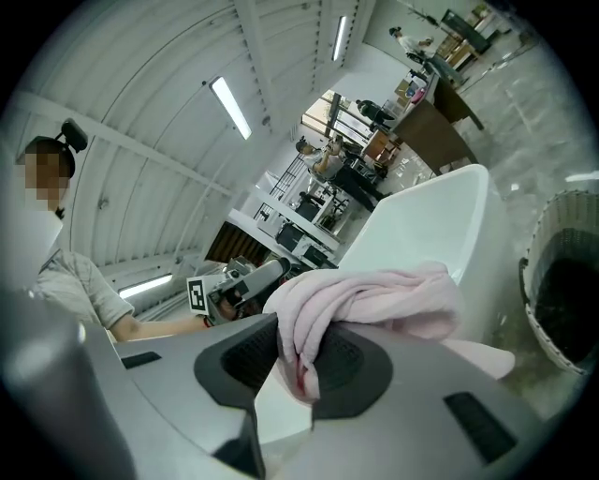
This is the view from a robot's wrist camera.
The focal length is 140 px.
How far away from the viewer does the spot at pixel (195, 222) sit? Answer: 2.60 m
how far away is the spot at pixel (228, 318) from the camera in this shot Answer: 0.21 m
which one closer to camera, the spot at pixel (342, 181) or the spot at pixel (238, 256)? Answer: The spot at pixel (342, 181)
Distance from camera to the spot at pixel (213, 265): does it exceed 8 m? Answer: Nope
